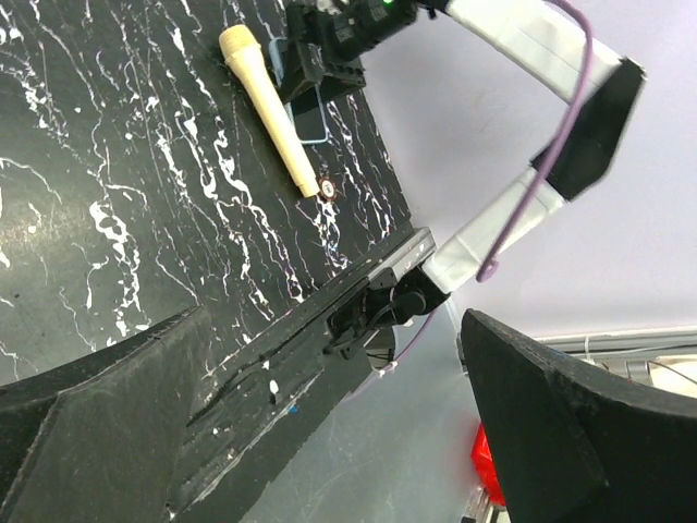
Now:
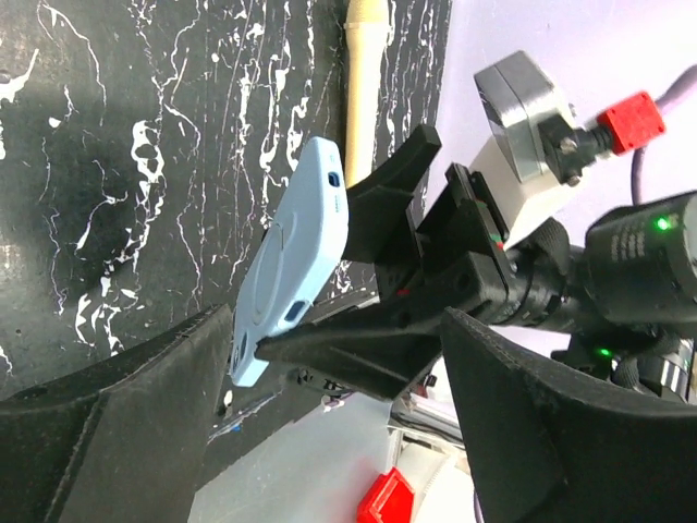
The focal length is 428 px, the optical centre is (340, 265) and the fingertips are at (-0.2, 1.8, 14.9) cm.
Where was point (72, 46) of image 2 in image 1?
[21, 175]
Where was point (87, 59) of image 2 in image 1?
[35, 179]
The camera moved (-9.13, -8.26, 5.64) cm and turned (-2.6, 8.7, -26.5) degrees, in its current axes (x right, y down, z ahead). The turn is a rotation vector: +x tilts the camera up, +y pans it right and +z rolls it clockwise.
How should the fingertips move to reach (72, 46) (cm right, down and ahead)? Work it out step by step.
Same point in image 1: (21, 175)
Lens distortion: small
Corrected for the turn = (21, 175) rotated by (2.6, -8.7, 26.5) degrees = (-5, -28)
Parallax in x = -5 − 72 = -77 px
Pixels from centre = -5 − 340 = -345 px
Depth = (focal length × move right − pixels from centre × move ahead) ÷ parallax = (428 × (-9.13) − (-345) × 5.64) ÷ (-77) = (-3907.64 − (-1945.8)) ÷ (-77) = -1961.84 ÷ (-77) = 25.5 cm
Right of the camera ≈ -16.2 cm
Down from the camera ≈ -13.2 cm
From the fingertips = (right, down, depth) − fingertips = (-16.2, -13.2, 25.5) − (-0.2, 1.8, 14.9) = (-16.0, -15.0, 10.6) cm
Between the fingers? no
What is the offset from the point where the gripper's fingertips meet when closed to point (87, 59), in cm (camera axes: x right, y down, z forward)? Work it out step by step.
Same point in image 1: (35, 179)
Lens distortion: small
Corrected for the turn = (35, 179) rotated by (2.6, -8.7, 26.5) degrees = (9, -15)
Parallax in x = 9 − 87 = -78 px
Pixels from centre = 9 − 340 = -331 px
Depth = (focal length × move right − pixels from centre × move ahead) ÷ parallax = (428 × (-9.13) − (-331) × 5.64) ÷ (-78) = (-3907.64 − (-1866.84)) ÷ (-78) = -2040.8 ÷ (-78) = 26.2 cm
Right of the camera ≈ -15.7 cm
Down from the camera ≈ -12.8 cm
From the fingertips = (right, down, depth) − fingertips = (-15.7, -12.8, 26.2) − (-0.2, 1.8, 14.9) = (-15.5, -14.6, 11.3) cm
Between the fingers? no
